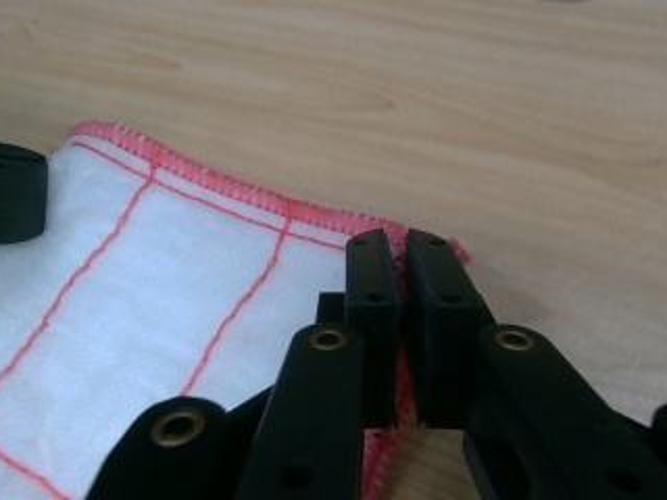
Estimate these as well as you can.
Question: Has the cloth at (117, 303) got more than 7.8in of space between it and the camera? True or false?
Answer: False.

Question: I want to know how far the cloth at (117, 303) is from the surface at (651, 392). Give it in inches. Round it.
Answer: About 5in.

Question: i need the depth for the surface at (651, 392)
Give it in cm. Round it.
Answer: About 11cm.

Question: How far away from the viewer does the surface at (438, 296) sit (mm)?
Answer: About 75mm.

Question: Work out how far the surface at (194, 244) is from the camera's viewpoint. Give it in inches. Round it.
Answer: About 5in.

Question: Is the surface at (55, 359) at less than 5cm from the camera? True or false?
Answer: False.

